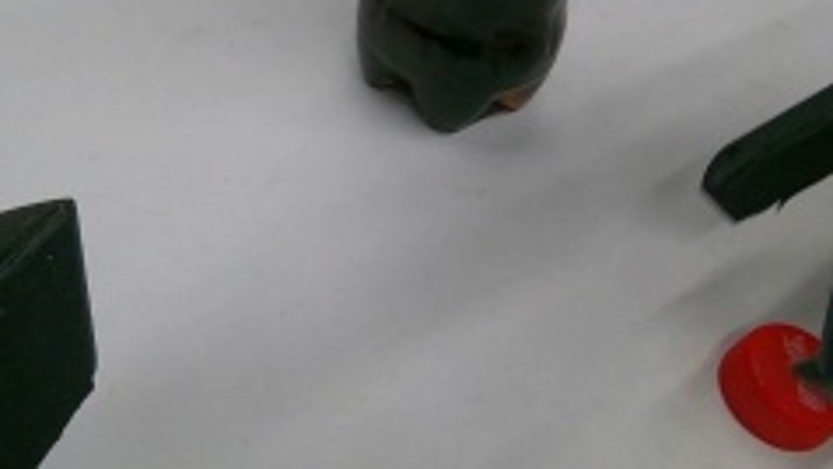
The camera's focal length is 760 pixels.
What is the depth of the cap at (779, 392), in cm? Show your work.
Physical span: about 3.0 cm
Opposite edges: (754, 332), (805, 451)
Span in the image = sqrt((805 - 754)^2 + (451 - 332)^2) = 129 px
Depth = focal length * physical span / span in the image = 760 * 3.0 / 129 = 17.7 cm
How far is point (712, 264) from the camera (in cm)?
21.6
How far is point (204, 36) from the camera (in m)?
0.237
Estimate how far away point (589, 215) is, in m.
0.219
